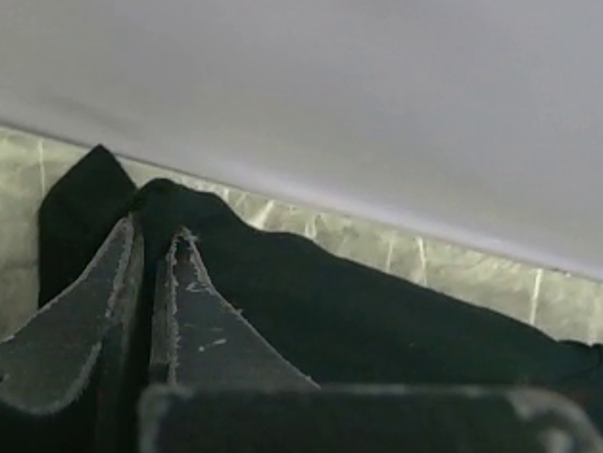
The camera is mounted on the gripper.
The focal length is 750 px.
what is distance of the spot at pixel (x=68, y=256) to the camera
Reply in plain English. Roughly 217 millimetres from the viewpoint.
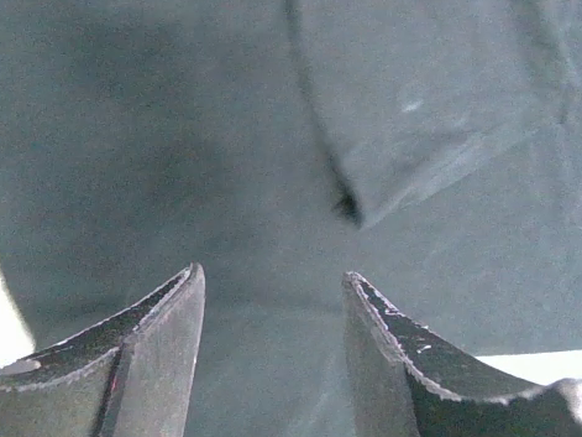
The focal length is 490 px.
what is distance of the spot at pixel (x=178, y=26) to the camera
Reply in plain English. Roughly 185 millimetres from the viewpoint.
